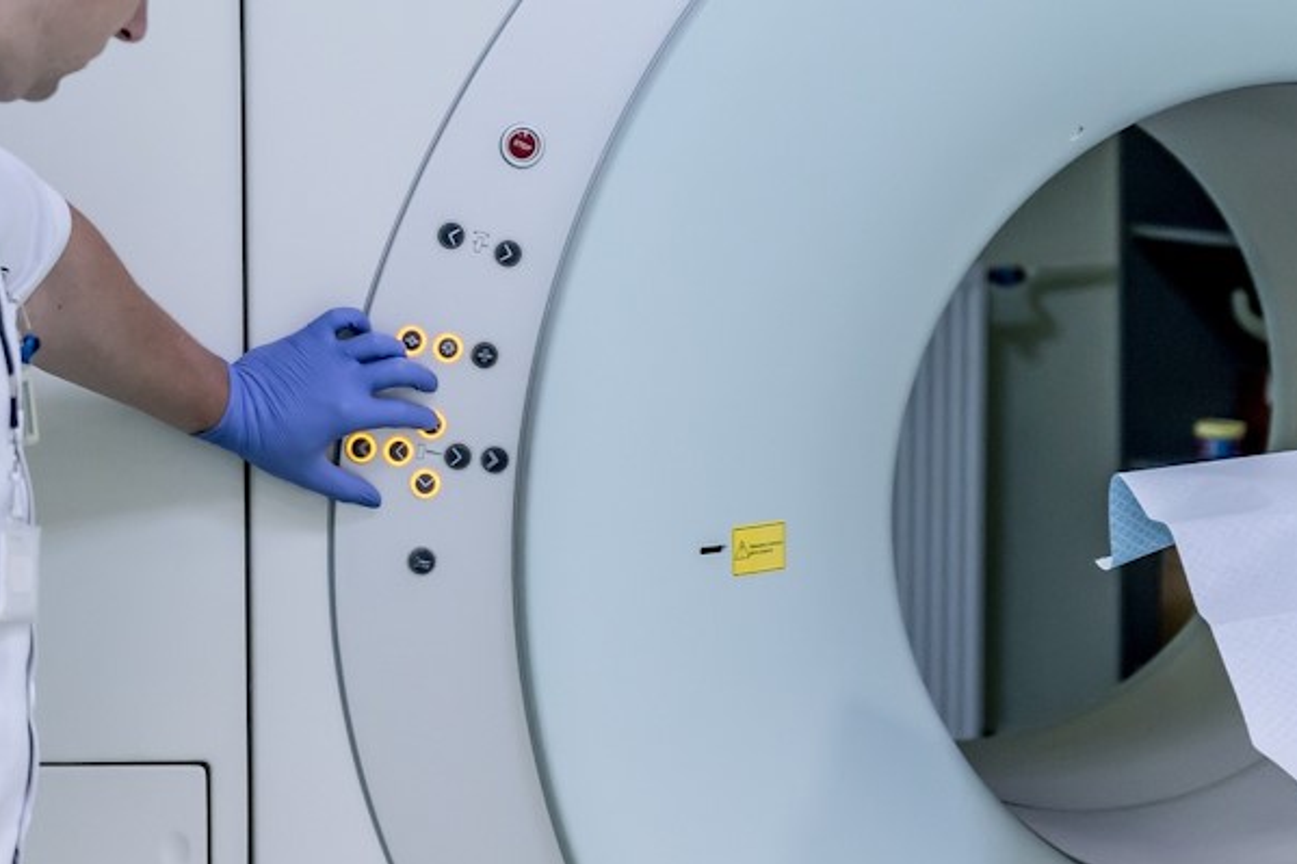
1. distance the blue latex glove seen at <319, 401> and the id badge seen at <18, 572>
0.3 meters
